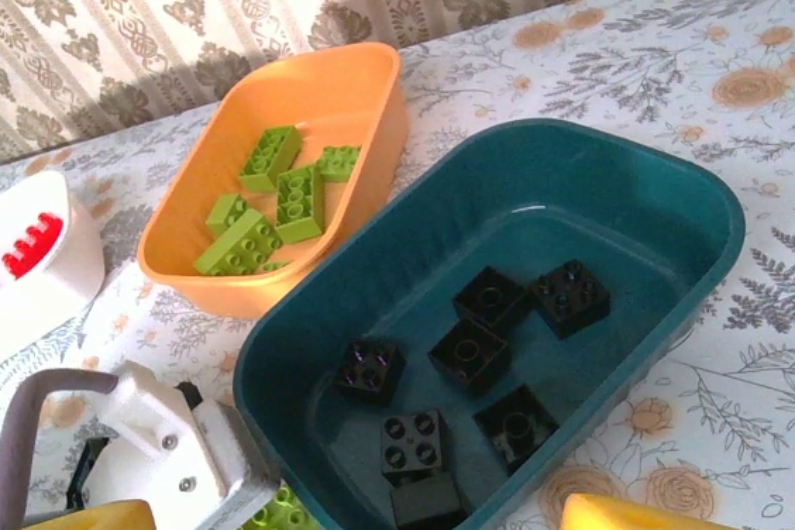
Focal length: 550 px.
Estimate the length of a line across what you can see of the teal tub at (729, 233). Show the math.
Real size ≈ 24.6 cm
Edge pixels: (302, 500), (651, 148)
Size in pixels = sqrt((651 - 302)^2 + (500 - 148)^2) = 496 px
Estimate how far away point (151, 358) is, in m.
0.422
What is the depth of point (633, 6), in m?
0.454
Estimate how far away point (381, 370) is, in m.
0.318
